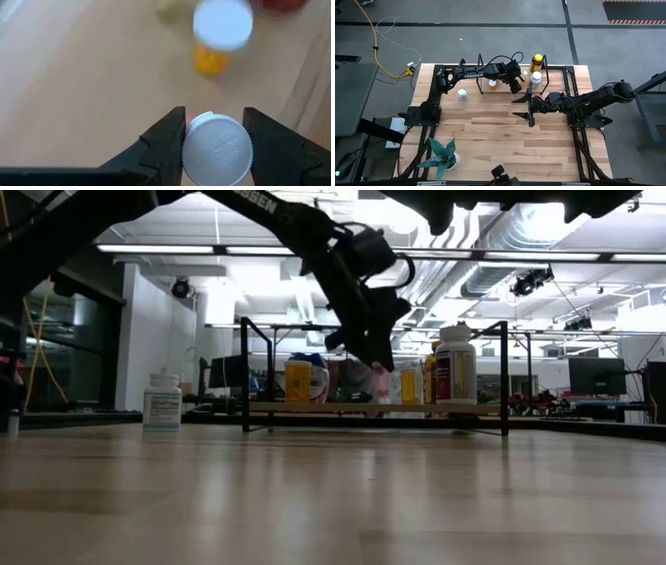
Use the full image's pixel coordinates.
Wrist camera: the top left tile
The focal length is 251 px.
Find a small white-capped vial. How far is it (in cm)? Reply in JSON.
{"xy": [216, 150], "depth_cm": 8.1}
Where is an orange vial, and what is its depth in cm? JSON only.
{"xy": [219, 32], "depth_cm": 9.9}
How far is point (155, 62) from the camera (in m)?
0.158
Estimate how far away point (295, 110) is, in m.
0.198
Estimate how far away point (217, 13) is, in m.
0.102
